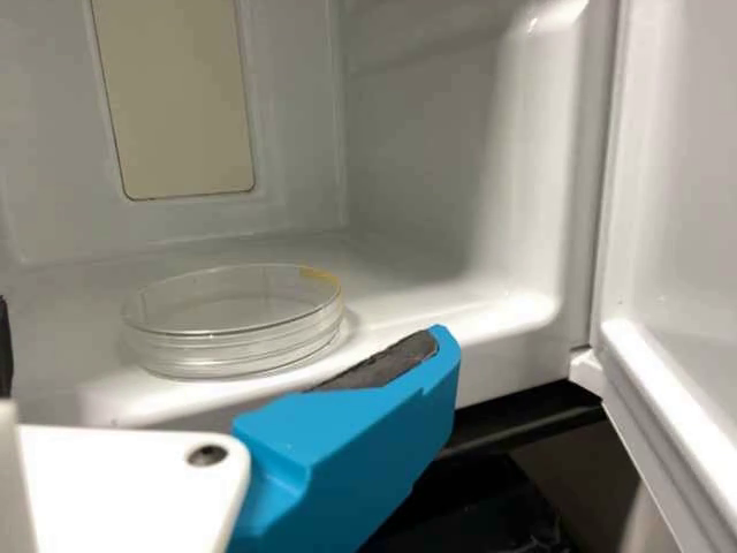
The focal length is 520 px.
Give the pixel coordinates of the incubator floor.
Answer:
[397, 302]

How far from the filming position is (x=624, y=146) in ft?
0.685

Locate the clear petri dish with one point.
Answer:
(236, 334)

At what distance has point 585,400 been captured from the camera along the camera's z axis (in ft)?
0.777

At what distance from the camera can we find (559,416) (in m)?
0.229

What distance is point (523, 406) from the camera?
0.756ft

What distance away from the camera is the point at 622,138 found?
0.684ft

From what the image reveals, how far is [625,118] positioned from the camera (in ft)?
0.678

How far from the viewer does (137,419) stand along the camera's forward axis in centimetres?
16.8
